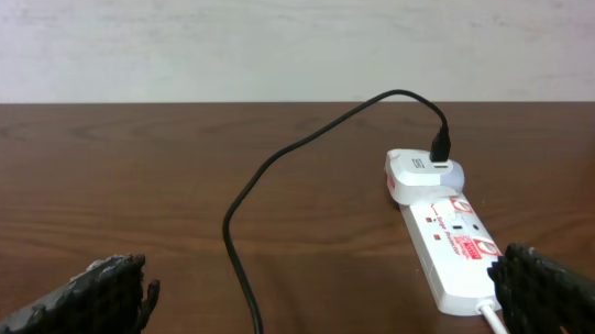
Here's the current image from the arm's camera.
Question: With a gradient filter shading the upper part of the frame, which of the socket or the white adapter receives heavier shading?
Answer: The white adapter.

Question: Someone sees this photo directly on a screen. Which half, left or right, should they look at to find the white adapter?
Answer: Right.

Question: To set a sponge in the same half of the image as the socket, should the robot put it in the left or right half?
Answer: Right.

